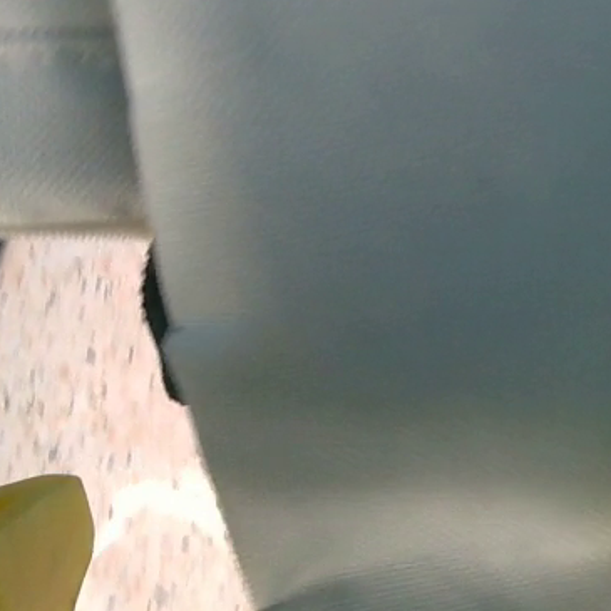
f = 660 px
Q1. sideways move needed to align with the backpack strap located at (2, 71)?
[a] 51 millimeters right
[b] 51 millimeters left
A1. b

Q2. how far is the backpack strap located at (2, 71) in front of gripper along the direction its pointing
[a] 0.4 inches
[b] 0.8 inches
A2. b

